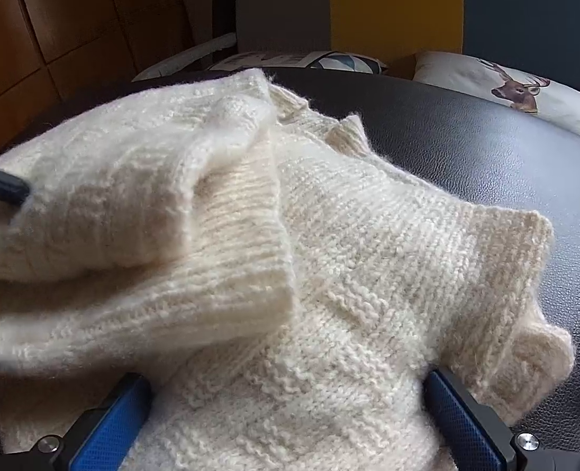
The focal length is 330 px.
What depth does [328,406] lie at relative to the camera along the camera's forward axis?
0.293 ft

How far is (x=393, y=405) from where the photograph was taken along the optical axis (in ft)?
0.302

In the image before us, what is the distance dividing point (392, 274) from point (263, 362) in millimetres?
56

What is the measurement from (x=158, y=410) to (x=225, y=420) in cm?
2.6

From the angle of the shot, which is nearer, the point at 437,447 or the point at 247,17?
the point at 437,447

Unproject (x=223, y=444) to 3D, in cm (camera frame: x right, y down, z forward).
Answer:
(-2.1, 6.4, 8.5)

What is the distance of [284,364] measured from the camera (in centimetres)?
9.5

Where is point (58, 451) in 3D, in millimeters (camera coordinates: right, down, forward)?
(-59, 53, 54)

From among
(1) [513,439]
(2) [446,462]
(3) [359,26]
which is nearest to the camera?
(1) [513,439]

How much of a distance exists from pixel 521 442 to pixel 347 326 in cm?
6.8

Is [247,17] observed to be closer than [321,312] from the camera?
No

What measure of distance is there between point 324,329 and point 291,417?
0.030 meters

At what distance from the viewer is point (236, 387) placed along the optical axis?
95 millimetres

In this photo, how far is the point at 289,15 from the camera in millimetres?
972

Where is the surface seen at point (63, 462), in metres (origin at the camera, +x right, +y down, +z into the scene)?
(-0.056, 0.054, 0.051)

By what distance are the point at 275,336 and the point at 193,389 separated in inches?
1.34

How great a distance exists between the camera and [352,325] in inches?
4.13

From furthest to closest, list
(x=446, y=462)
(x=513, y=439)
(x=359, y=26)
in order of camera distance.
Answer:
(x=359, y=26)
(x=446, y=462)
(x=513, y=439)

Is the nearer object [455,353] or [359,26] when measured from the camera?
[455,353]

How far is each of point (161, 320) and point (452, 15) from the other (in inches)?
40.12

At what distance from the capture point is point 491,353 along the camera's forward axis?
99mm

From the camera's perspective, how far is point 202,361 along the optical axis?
3.93 inches

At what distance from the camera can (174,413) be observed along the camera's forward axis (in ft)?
0.310
